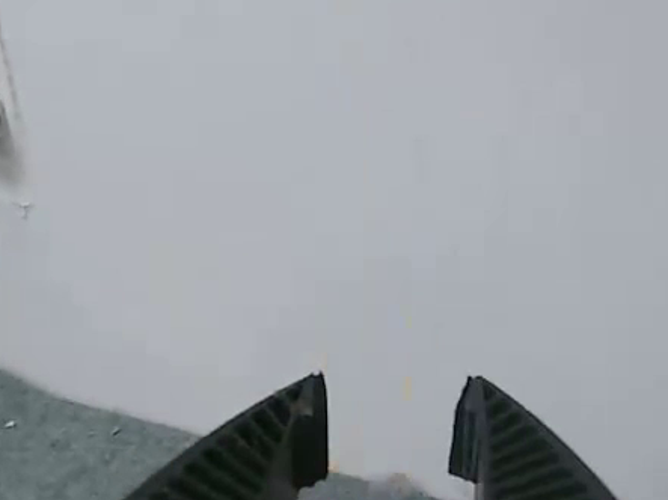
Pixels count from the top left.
The segment joining the spot at pixel [453, 190] and the white wall at pixel [409, 121] has a length of 1.8in.
Seen from the camera, of the spot at pixel [330, 163] and the spot at pixel [130, 445] the further one is the spot at pixel [130, 445].
From the camera's viewpoint, the closer of the spot at pixel [646, 365] and the spot at pixel [159, 202] is the spot at pixel [646, 365].
In this image, the depth of the white wall at pixel [409, 121] is roughly 15.2in.
By my estimate, the spot at pixel [536, 252] is 14.9in from the camera.
